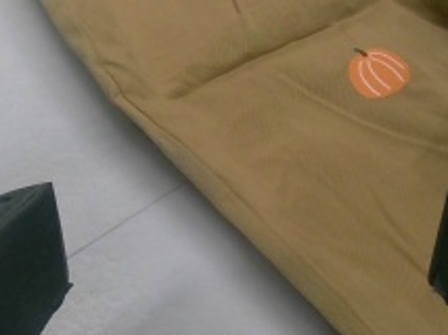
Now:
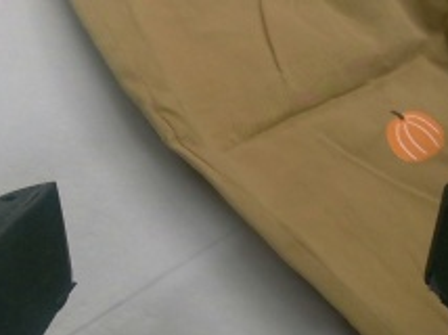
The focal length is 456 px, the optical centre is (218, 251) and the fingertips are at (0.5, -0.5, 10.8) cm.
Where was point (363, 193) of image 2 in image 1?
[325, 130]
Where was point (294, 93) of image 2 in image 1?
[253, 34]
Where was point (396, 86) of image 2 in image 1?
[361, 27]
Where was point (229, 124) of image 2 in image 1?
[186, 67]
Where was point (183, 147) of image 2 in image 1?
[127, 102]
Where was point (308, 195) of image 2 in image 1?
[268, 134]
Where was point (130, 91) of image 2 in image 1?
[75, 46]
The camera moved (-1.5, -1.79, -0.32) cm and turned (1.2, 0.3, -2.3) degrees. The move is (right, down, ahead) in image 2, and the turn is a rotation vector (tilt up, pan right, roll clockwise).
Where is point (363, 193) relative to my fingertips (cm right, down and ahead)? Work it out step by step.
Match in image 1: (325, 130)
Lens distortion: small
Corrected for the turn = (325, 130) rotated by (-1.2, -0.3, 2.3) degrees = (326, 145)
Parallax in y = 145 - 193 = -48 px
Pixels from centre = 145 - 251 = -106 px
Depth = (focal length * move down - pixels from centre * move ahead) / parallax = (456 * (-1.79) - (-106) * (-0.32)) / (-48) = (-816.24 - 33.92) / (-48) = -850.16 / (-48) = 17.7 cm
Right of the camera = (x - centre x) * depth / focal length = (363 - 218) * 17.7 / 456 = 5.6 cm
Down from the camera = (y - centre y) * depth / focal length = (193 - 251) * 17.7 / 456 = -2.3 cm
From the fingertips = (right, down, depth) - fingertips = (5.6, -2.3, 17.7) - (0.5, -0.5, 10.8) = (5.1, -1.8, 6.9) cm
Between the fingers? no
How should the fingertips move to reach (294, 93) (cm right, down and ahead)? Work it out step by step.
Match in image 1: (253, 34)
Lens distortion: small
Corrected for the turn = (253, 34) rotated by (-1.2, -0.3, 2.3) degrees = (259, 47)
Parallax in y = 47 - 93 = -46 px
Pixels from centre = 47 - 251 = -204 px
Depth = (focal length * move down - pixels from centre * move ahead) / parallax = (456 * (-1.79) - (-204) * (-0.32)) / (-46) = (-816.24 - 65.28) / (-46) = -881.52 / (-46) = 19.2 cm
Right of the camera = (x - centre x) * depth / focal length = (294 - 218) * 19.2 / 456 = 3.2 cm
Down from the camera = (y - centre y) * depth / focal length = (93 - 251) * 19.2 / 456 = -6.7 cm
From the fingertips = (right, down, depth) - fingertips = (3.2, -6.7, 19.2) - (0.5, -0.5, 10.8) = (2.7, -6.2, 8.4) cm
Between the fingers? no
